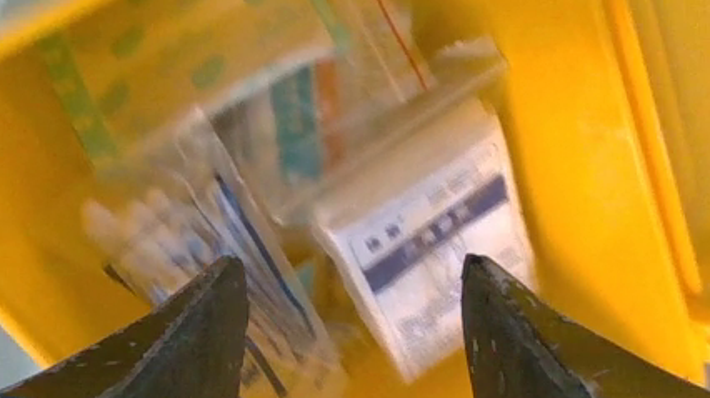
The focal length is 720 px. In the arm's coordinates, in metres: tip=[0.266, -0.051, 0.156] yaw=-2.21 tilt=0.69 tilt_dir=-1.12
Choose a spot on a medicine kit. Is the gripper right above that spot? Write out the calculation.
Medicine kit: pixel (514, 42)
Spot straight below the gripper: (246, 158)
Offset right in the picture ≈ 0.077 m
Offset up in the picture ≈ 0.039 m
Picture right, in the arm's axes = (cos(yaw), sin(yaw)) = (cos(-2.21), sin(-2.21)) = (-0.597, -0.803)
Picture up, in the arm's axes = (-sin(yaw), cos(yaw)) = (0.803, -0.597)
Move = offset right × picture right + offset up × picture up = 0.077 × (-0.597, -0.803) + 0.039 × (0.803, -0.597) = (-0.015, -0.085) m
New position = tip + move = (0.266, -0.051) + (-0.015, -0.085) = (0.251, -0.136) m
Distance to move = √((-0.015)² + (-0.085)²) = 0.086 m
Lined up (within 0.02 m)? 0.086 ≥ 0.02, so no
